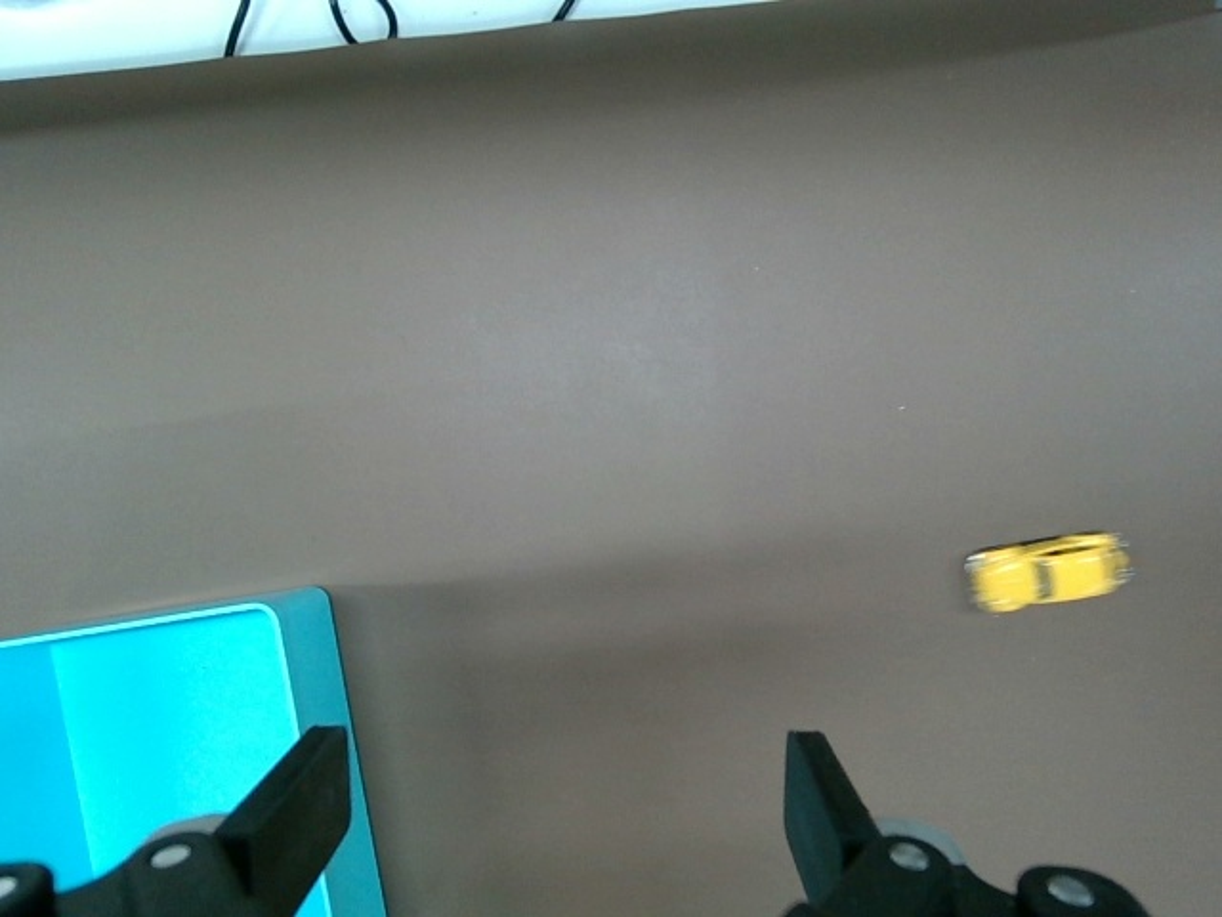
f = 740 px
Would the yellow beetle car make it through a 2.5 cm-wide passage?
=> no
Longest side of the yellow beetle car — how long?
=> approximately 12.2 cm
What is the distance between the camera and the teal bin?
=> approximately 56.3 cm
